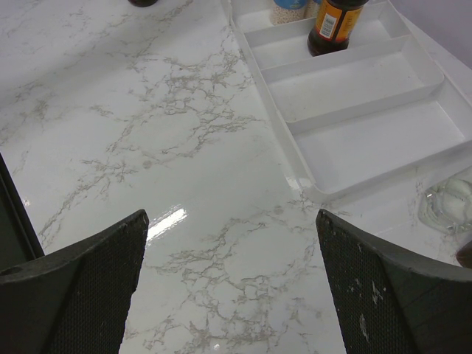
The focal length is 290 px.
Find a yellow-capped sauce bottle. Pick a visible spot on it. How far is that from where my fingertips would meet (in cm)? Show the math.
Where the fingertips would meet: pixel (231, 218), depth: about 14.9 cm
Yellow-capped sauce bottle: pixel (338, 15), depth: about 39.9 cm
Ahead = object depth - fingertip depth = 39.9 - 14.9 = 25.0 cm
Right of the fingertips: about 14.6 cm
Down from the fingertips: about -24.8 cm
Straight-line distance = sqrt(ahead^2 + right^2 + down^2) = sqrt(25.0^2 + 14.6^2 + (-24.8)^2) = 38.1 cm
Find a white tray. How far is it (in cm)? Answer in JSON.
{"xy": [367, 110], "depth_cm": 43.0}
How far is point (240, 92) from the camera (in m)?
0.459
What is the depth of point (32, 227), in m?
0.376
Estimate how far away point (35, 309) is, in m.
0.066
